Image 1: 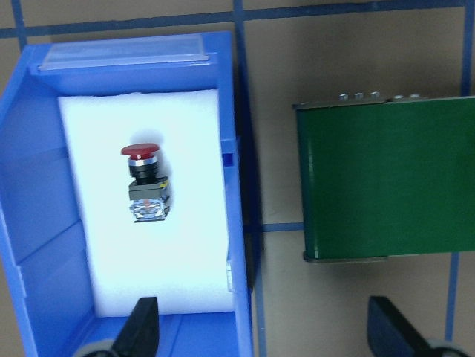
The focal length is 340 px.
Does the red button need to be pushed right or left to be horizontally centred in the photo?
right
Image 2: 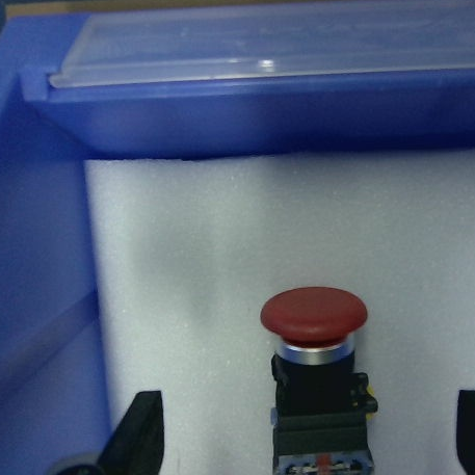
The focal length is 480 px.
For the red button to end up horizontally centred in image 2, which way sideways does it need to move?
left
